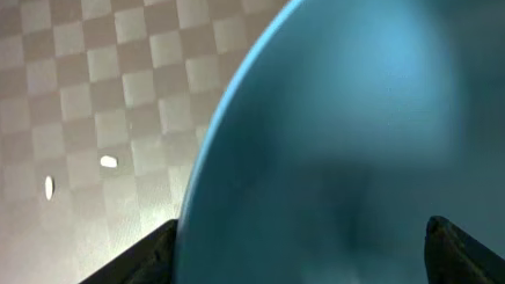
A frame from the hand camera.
Going 80 mm along the direction the fingers point: short of the light blue cup located at 448,92 still?
[A] No
[B] Yes
Answer:
[A]
Is the light blue cup located at 448,92 sitting left or right of the fingertips?
[A] left
[B] right
Answer:
[B]
What vertical offset, in the gripper frame, lies between the light blue cup located at 448,92 and the gripper's approach axis?
[A] down: 27 mm
[B] up: 27 mm
Answer:
[B]
